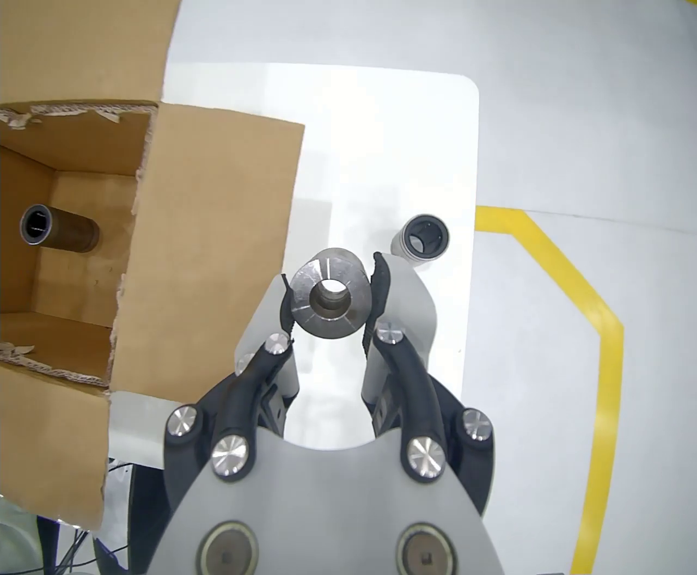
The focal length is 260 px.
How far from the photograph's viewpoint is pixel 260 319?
0.10m

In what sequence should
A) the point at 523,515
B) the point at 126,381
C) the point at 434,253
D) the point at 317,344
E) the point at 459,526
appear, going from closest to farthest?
1. the point at 459,526
2. the point at 126,381
3. the point at 434,253
4. the point at 317,344
5. the point at 523,515

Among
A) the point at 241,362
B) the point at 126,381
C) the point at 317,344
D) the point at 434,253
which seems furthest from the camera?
the point at 317,344

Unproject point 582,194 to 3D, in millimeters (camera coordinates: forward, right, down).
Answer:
(944, 958, -329)

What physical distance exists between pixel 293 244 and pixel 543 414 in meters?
1.08

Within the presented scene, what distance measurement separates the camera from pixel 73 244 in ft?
1.06

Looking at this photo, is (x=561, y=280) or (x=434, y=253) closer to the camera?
(x=434, y=253)

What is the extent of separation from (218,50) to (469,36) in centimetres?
110.5

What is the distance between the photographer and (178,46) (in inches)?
43.30

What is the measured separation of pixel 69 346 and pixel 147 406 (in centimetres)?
14.5

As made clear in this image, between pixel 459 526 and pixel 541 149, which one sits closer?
pixel 459 526

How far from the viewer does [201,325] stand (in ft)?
0.63

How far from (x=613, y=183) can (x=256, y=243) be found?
1439 mm

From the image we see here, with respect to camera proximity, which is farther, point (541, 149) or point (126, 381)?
point (541, 149)

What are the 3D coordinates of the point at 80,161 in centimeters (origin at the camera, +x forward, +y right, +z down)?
(32.5, -34.8, -15.6)

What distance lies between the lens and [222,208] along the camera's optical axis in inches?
7.71

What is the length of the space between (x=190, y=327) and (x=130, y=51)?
235 millimetres

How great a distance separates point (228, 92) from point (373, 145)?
23.1 centimetres

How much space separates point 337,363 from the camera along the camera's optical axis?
34.2 centimetres

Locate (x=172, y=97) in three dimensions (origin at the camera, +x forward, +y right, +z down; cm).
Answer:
(37.4, -25.1, -27.3)

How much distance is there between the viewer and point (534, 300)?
912 millimetres

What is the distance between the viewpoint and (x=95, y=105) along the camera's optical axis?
20.7cm

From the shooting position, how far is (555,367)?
881 mm
